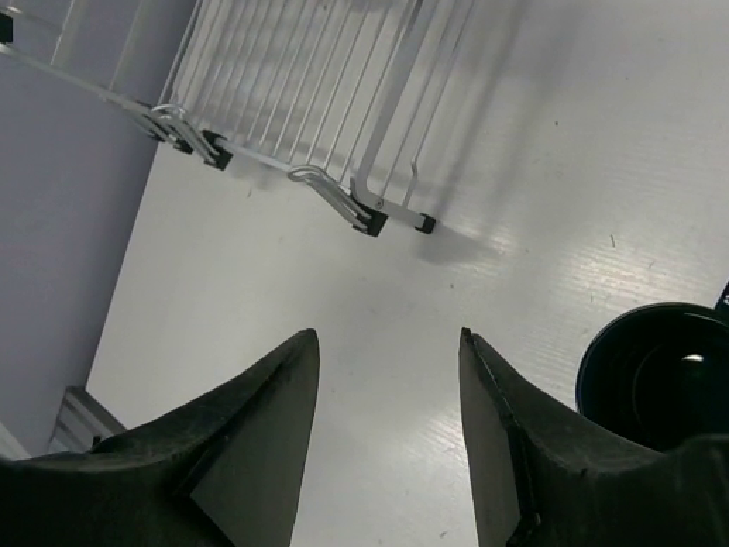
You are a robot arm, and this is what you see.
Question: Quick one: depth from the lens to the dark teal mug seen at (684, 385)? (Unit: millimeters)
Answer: 304

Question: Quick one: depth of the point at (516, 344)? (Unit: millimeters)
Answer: 378

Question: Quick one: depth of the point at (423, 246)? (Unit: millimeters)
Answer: 445

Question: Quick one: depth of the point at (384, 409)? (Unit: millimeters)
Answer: 441

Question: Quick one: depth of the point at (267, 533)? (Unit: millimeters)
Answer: 99

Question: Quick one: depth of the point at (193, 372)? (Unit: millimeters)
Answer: 615

